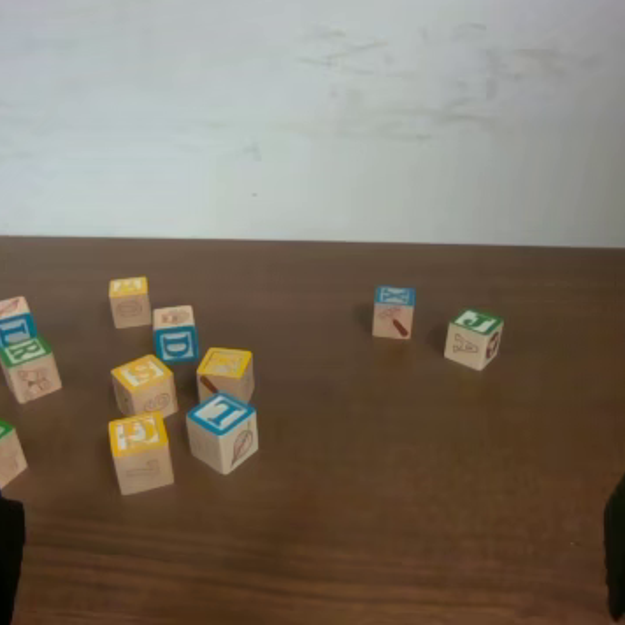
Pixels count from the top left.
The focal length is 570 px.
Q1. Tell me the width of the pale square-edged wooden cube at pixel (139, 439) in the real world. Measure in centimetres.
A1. Best guess: 3.0cm.

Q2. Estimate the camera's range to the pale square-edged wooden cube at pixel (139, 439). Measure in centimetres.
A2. Its depth is about 31.4cm.

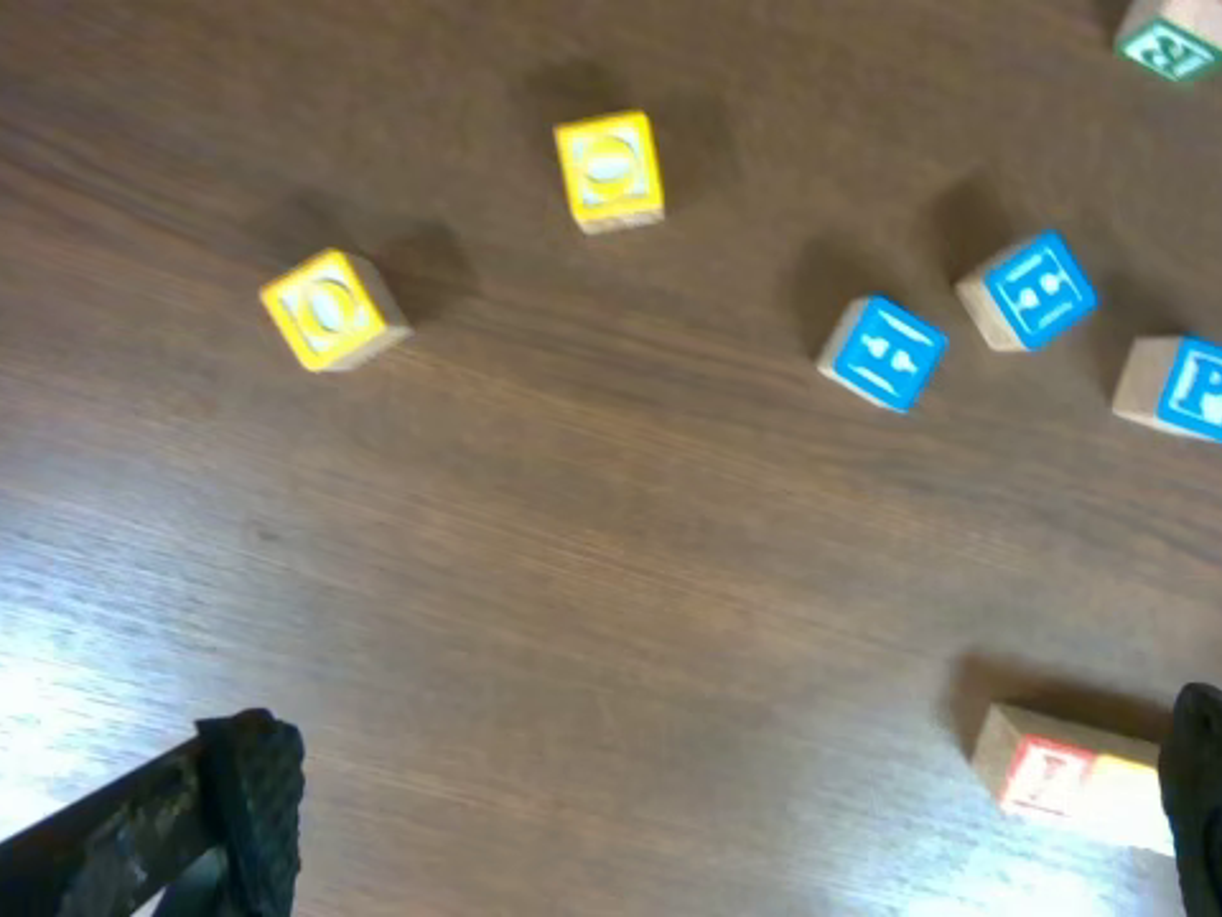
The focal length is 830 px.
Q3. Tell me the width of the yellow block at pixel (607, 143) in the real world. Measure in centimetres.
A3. Best guess: 3.1cm.

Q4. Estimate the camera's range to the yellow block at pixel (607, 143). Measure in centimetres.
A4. Its depth is about 26.9cm.

